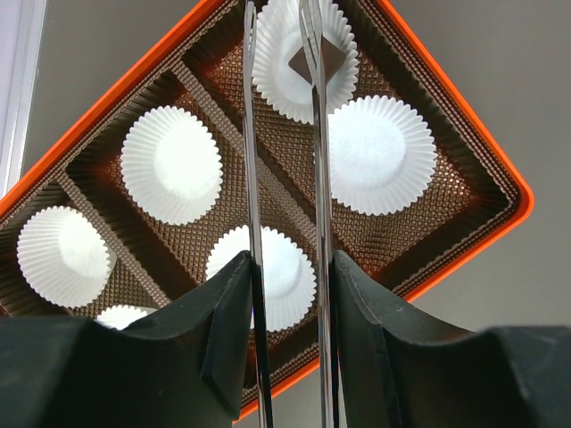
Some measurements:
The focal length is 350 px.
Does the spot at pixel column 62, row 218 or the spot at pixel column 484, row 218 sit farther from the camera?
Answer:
the spot at pixel column 62, row 218
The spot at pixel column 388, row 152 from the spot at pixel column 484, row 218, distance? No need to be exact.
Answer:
7 cm
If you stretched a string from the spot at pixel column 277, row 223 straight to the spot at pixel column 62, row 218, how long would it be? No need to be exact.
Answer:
15 cm
